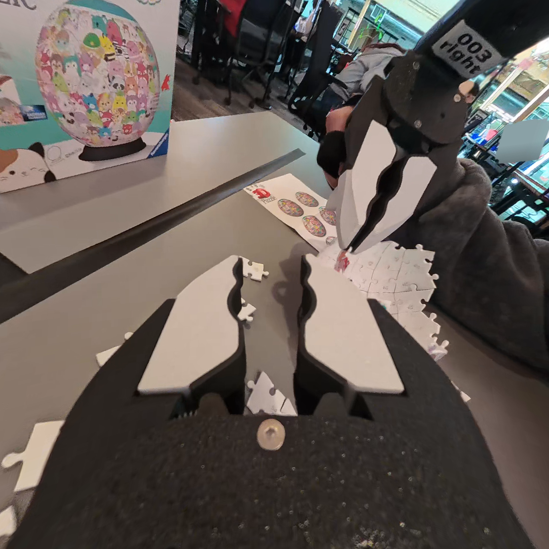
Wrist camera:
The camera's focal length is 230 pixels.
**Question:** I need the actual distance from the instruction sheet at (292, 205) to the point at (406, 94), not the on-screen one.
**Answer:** 231 millimetres.

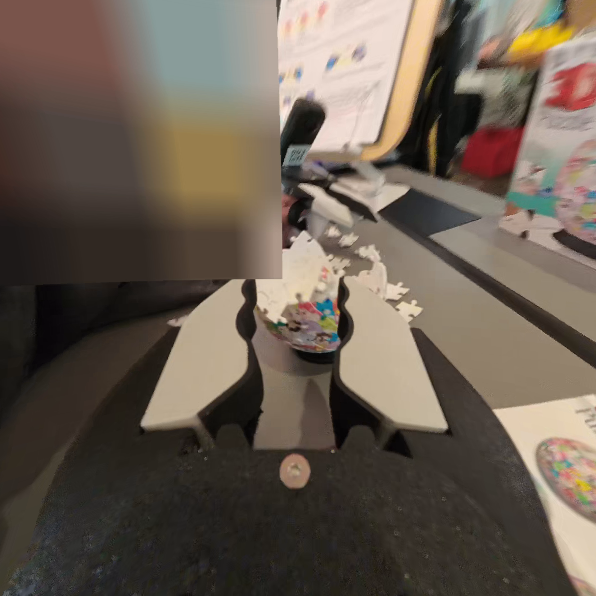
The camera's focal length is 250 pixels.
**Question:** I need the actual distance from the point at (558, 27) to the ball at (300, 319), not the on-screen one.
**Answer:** 3215 millimetres.

